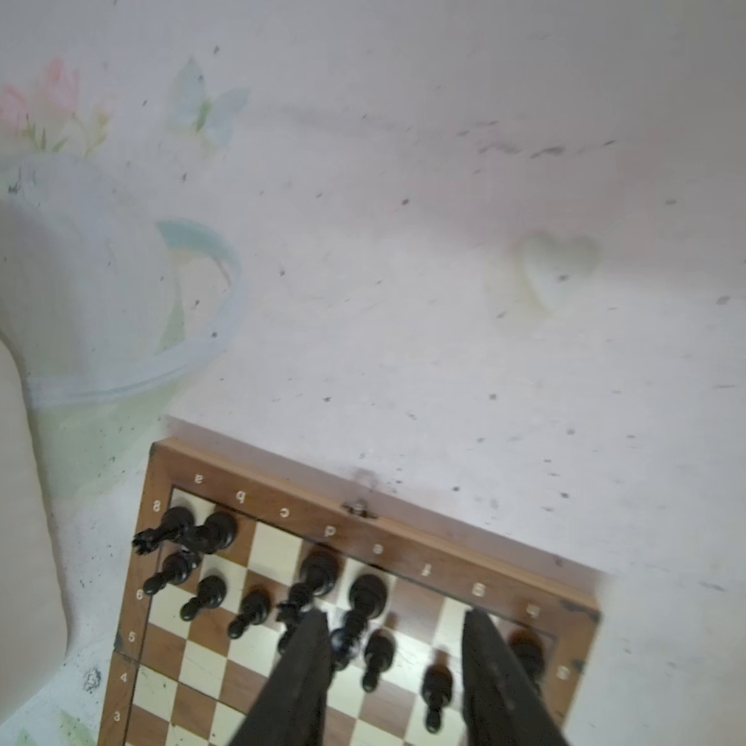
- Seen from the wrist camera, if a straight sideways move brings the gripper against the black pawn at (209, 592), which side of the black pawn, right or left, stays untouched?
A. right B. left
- B
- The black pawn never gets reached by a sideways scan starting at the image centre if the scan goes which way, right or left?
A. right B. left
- A
